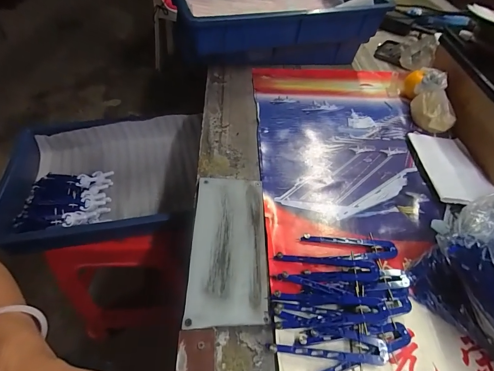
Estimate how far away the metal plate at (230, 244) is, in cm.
38.6
